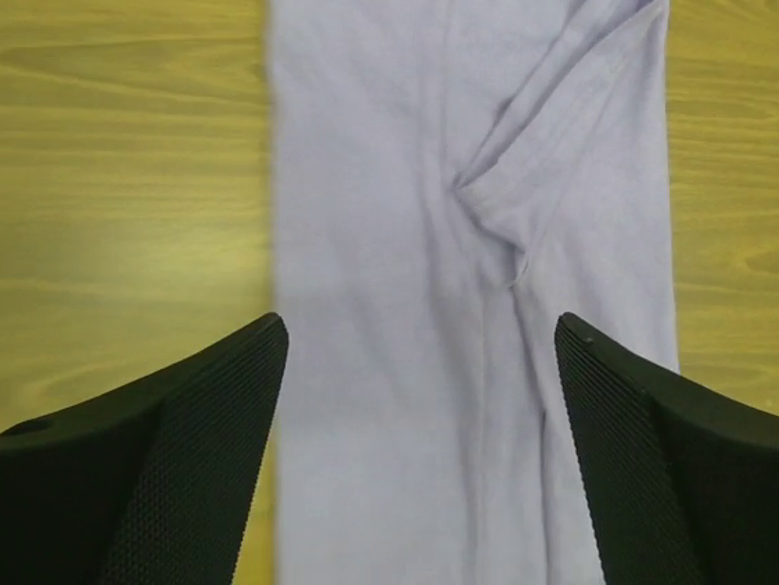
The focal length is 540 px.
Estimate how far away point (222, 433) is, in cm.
10.9
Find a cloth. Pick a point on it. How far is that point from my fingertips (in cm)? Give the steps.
Where the fingertips would meet: pixel (419, 319), depth ≈ 14.9 cm
Cloth: pixel (466, 68), depth ≈ 30.6 cm
Forward = object depth - fingertip depth = 30.6 - 14.9 = 15.7 cm
Right of the fingertips ≈ 2.0 cm
Down from the fingertips ≈ -12.5 cm
Distance = sqrt(forward^2 + right^2 + down^2) = sqrt(15.7^2 + 2.0^2 + (-12.5)^2) = 20.2 cm
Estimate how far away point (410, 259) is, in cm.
30.1
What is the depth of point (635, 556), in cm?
9.3
